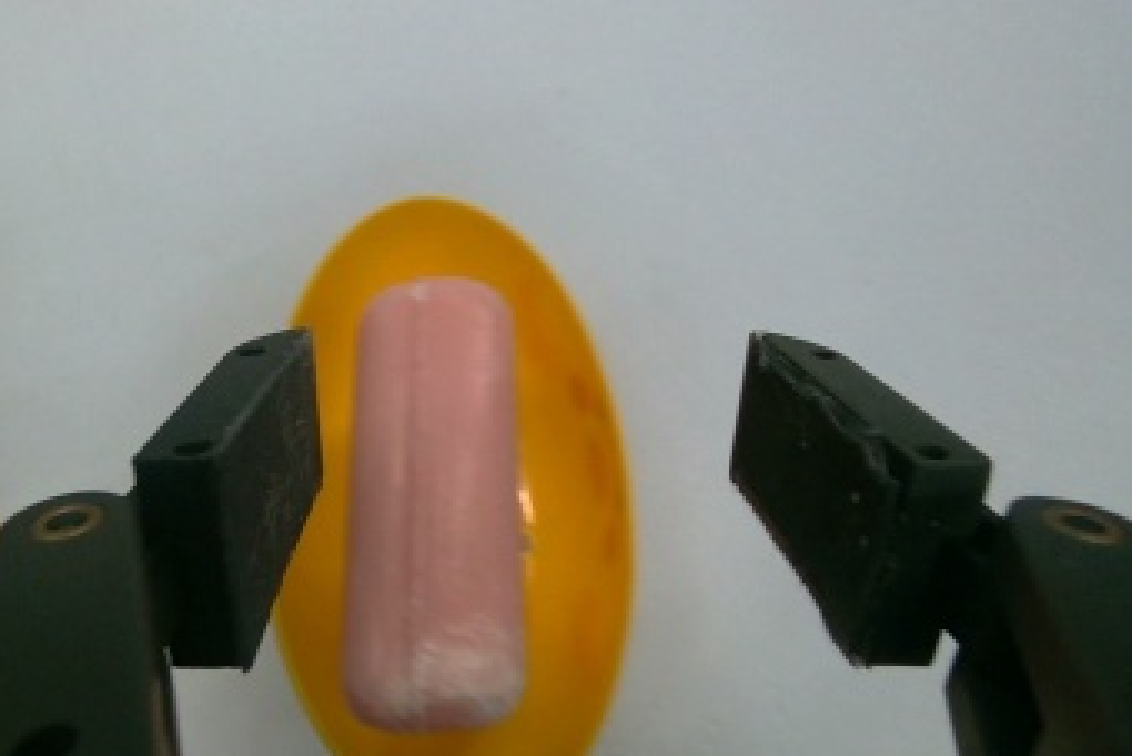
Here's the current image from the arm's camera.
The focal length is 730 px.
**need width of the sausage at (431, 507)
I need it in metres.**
Close to 0.029 m.

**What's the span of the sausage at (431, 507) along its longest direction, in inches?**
Looks like 3.1 in.

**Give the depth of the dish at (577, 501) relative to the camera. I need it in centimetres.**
The dish at (577, 501) sits about 15.8 cm away.

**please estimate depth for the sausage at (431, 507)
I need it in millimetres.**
It's about 124 mm away.

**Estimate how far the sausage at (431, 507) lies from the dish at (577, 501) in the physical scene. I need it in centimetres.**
That's roughly 4.5 cm.

